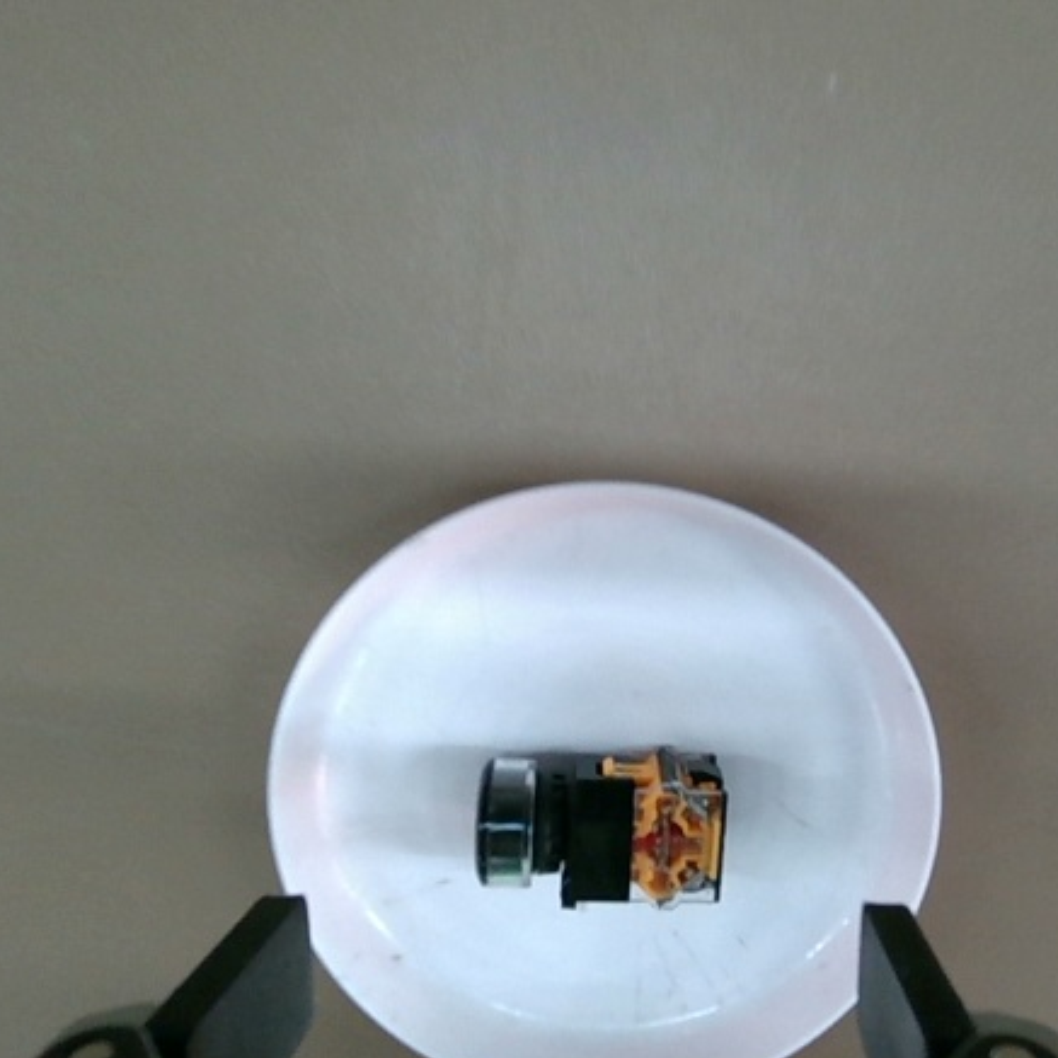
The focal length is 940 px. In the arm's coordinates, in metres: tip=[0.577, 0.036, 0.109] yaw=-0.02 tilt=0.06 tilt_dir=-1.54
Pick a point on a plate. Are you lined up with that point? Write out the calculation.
Plate: at (565, 616)
Going straight down, the gripper lands at: (612, 727)
Error right in the image ≈ -0.013 m
Error up in the image ≈ 0.033 m
Image right, in the arm's axes = (cos(yaw), sin(yaw)) = (cos(-0.02), sin(-0.02)) = (1.000, -0.020)
Image up, in the arm's axes = (-sin(yaw), cos(yaw)) = (0.020, 1.000)
Move = error right · image right + error up · image up = -0.013 · (1.000, -0.020) + 0.033 · (0.020, 1.000) = (-0.012, 0.033) m
New position = tip + move = (0.577, 0.036) + (-0.012, 0.033) = (0.565, 0.069) m
Length of the move = √((-0.012)² + 0.033²) = 0.035 m
Lined up (within 0.02 m)? 0.035 ≥ 0.02, so no
